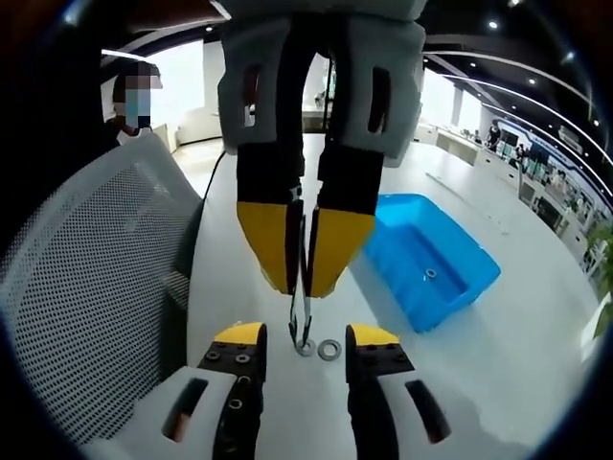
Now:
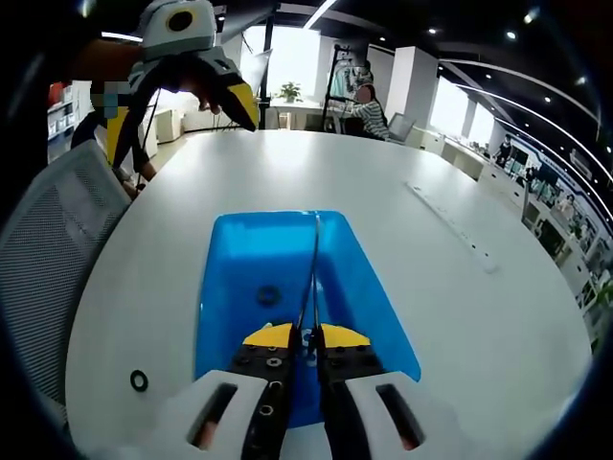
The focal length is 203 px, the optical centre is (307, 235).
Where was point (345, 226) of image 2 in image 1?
[427, 202]
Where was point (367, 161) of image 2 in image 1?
hidden
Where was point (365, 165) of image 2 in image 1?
hidden
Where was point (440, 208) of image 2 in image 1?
[458, 192]
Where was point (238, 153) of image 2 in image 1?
hidden
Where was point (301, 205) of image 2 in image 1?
hidden
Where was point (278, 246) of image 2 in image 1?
[385, 220]
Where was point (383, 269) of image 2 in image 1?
hidden
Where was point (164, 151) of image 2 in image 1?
hidden
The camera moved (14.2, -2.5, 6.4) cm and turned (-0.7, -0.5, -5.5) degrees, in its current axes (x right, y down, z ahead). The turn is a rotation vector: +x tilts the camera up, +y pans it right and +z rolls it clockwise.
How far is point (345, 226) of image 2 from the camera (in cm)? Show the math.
Match in image 1: (427, 202)
Lens distortion: too large to triangulate
Depth by eye ~ 18.4 cm
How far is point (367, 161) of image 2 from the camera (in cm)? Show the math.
Match in image 1: hidden, so can't triangulate
Depth by eye ~ 52.2 cm
